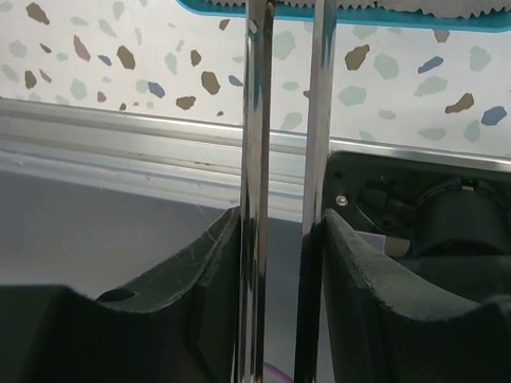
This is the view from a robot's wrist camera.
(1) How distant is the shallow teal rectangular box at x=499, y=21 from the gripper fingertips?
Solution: around 6 inches
